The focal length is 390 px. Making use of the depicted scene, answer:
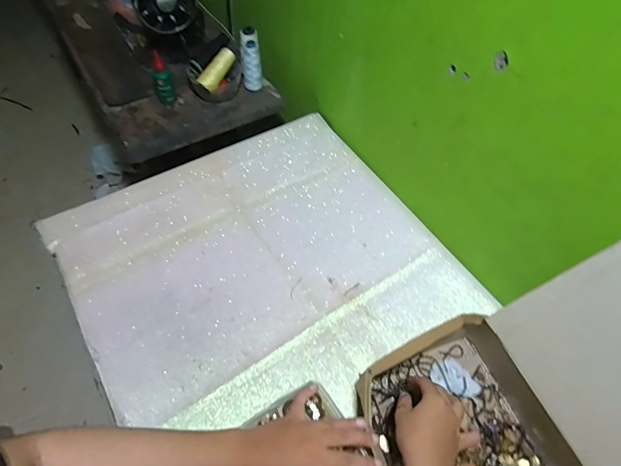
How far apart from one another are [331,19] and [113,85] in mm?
542

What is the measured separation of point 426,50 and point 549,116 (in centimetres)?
19.9

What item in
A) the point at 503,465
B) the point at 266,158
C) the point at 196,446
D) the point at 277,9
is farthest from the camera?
the point at 277,9

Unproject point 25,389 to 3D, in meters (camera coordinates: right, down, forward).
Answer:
(-0.885, 0.486, 1.199)

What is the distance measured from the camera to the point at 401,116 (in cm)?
67.2

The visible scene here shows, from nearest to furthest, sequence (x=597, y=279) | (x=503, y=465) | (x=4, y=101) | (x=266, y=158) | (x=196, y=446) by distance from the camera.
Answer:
(x=196, y=446) → (x=597, y=279) → (x=503, y=465) → (x=266, y=158) → (x=4, y=101)

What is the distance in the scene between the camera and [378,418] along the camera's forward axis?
545 millimetres

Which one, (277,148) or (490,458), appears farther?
(277,148)

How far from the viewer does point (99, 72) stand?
2.978 feet

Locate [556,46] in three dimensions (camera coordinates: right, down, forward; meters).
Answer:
(0.272, -0.206, 0.427)

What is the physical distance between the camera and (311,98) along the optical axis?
0.934 meters

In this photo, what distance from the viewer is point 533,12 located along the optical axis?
42.4cm

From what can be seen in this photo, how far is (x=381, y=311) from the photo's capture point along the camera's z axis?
0.646 m

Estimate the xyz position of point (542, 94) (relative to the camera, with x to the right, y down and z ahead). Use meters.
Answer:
(0.275, -0.165, 0.459)

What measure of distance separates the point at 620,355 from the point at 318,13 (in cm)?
73.0

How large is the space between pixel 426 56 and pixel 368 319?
414 mm

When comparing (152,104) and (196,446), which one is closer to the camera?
(196,446)

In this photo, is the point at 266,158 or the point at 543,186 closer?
the point at 543,186

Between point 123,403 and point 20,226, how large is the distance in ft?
4.289

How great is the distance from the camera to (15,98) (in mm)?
1916

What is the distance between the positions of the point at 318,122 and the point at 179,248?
419 millimetres

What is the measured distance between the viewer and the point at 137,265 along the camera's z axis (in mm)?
673

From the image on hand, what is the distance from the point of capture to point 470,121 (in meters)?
0.553
